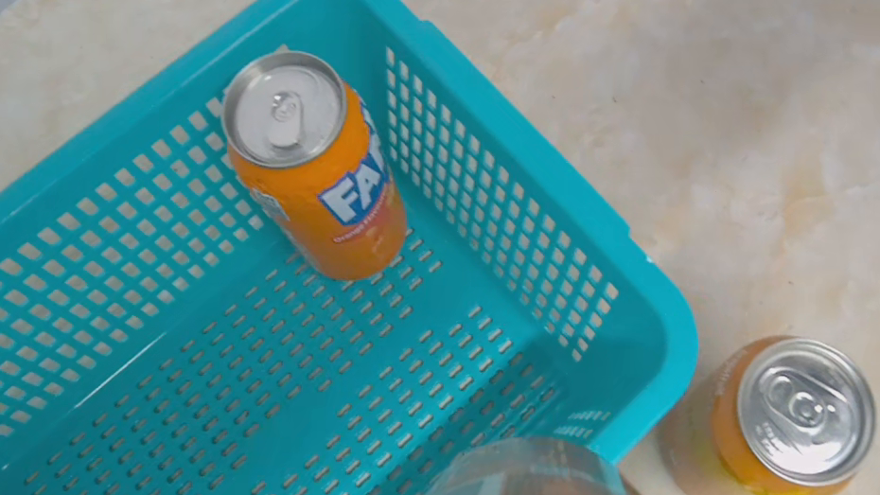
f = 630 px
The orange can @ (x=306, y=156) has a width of 6 centimetres.
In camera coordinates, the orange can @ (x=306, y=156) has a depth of 27 centimetres.
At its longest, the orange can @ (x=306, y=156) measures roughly 11 centimetres.
